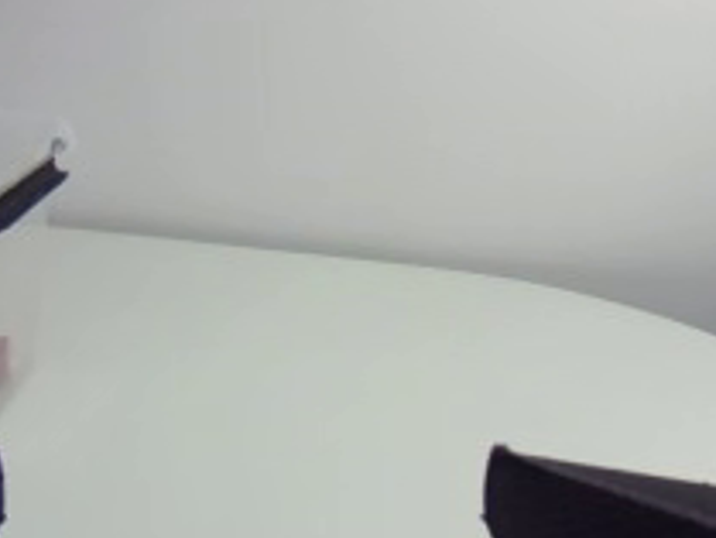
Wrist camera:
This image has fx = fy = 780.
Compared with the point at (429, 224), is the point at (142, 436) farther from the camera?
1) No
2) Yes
1) No

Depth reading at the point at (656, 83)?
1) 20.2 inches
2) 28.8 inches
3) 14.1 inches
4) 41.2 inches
2) 28.8 inches

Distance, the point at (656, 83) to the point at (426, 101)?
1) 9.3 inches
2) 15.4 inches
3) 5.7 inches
1) 9.3 inches

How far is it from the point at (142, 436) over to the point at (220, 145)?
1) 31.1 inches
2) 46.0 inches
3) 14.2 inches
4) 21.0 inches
3) 14.2 inches

